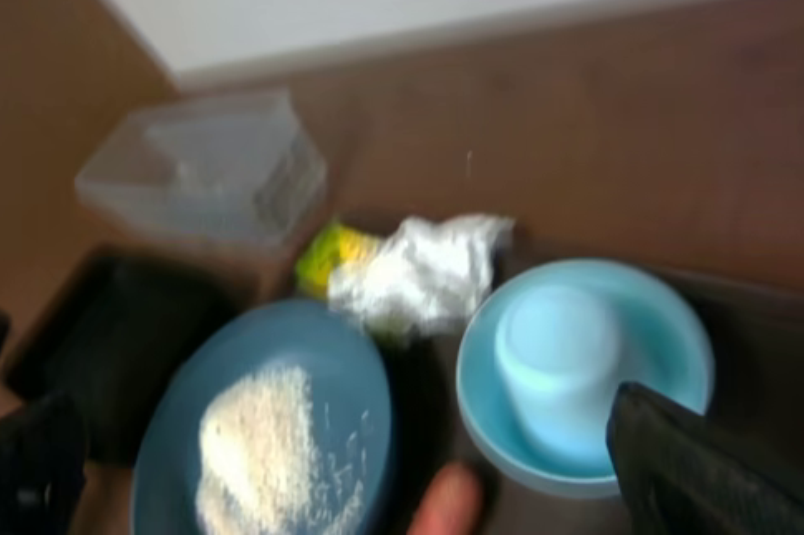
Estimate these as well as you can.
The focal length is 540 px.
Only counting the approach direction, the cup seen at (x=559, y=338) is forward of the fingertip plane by 12.7 centimetres.
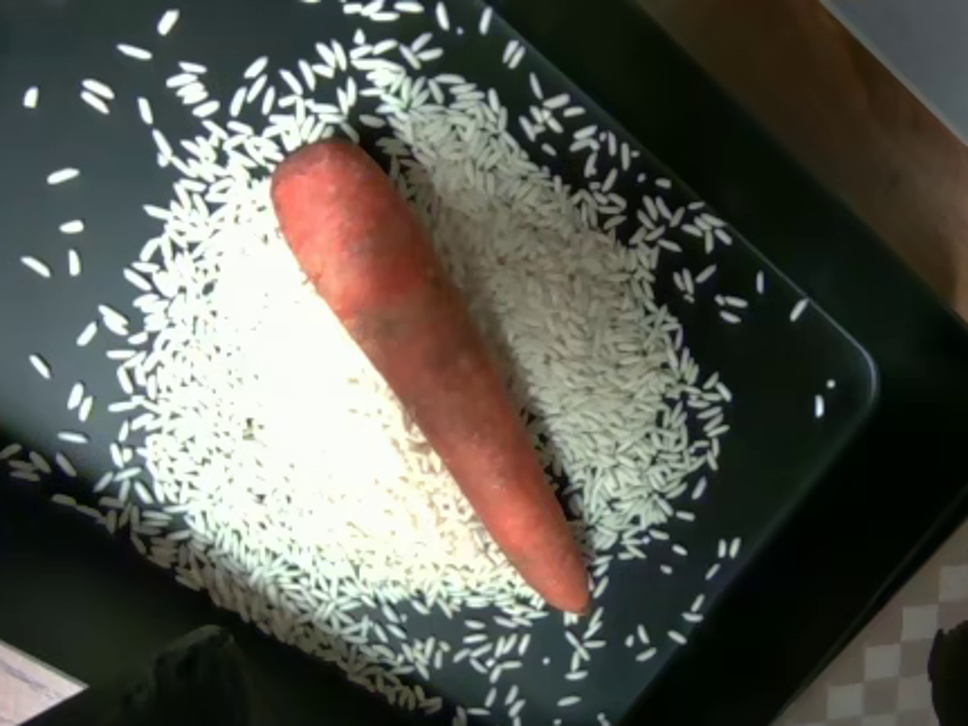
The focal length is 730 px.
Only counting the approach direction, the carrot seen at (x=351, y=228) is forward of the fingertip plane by 8.8 centimetres.
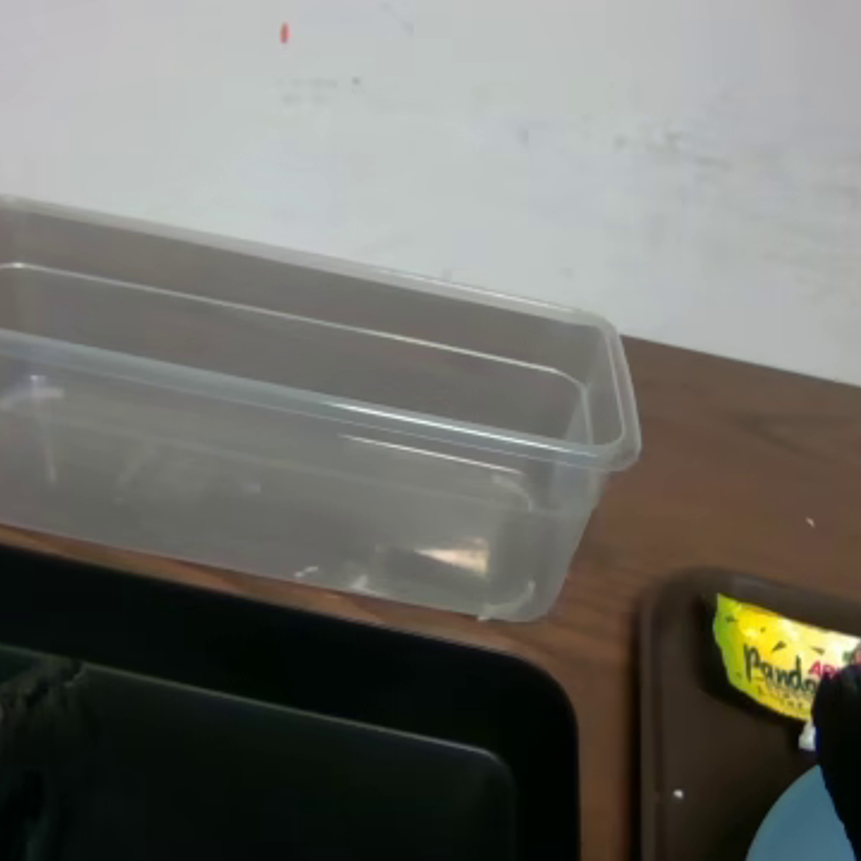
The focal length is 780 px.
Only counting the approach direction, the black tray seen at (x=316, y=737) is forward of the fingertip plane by 12.3 centimetres.
